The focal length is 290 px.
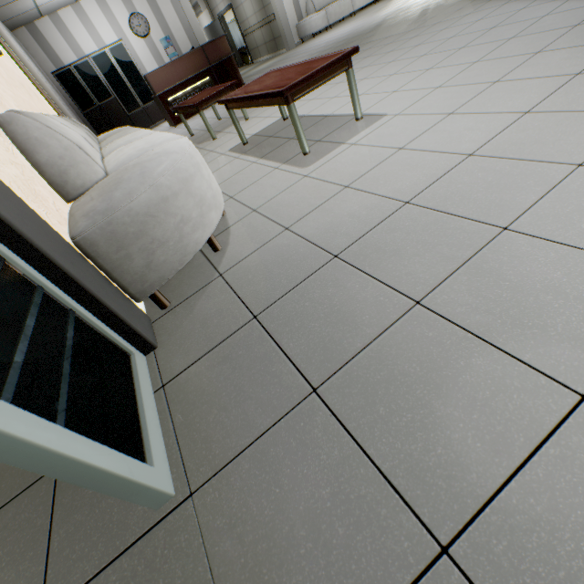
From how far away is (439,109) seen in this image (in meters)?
2.25

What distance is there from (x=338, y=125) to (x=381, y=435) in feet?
9.48

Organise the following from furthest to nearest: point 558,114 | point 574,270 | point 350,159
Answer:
point 350,159
point 558,114
point 574,270

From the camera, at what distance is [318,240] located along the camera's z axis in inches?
63.8

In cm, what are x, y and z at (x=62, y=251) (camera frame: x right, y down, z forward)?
(-95, -17, 121)

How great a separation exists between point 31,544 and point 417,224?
1.95m

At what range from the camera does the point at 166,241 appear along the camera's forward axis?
5.05ft

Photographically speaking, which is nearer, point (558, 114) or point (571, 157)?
point (571, 157)

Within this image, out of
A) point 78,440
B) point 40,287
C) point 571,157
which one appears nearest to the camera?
point 78,440

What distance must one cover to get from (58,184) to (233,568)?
1980mm

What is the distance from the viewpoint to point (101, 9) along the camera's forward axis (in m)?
8.40

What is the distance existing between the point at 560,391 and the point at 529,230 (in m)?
0.67

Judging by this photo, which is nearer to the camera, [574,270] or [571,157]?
[574,270]

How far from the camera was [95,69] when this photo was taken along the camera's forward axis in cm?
847

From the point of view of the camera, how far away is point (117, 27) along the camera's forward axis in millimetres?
8711

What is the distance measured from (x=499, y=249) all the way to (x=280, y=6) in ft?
45.4

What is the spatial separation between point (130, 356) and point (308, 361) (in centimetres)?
88

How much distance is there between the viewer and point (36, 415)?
0.67 meters

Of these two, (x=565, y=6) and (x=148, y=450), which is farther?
(x=565, y=6)

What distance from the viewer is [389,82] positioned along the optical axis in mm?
3248

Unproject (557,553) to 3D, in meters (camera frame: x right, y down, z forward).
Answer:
(0.52, 0.51, 0.57)

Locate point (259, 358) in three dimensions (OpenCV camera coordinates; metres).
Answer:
(-0.13, 0.27, 1.19)

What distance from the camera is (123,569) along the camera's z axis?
0.83 m
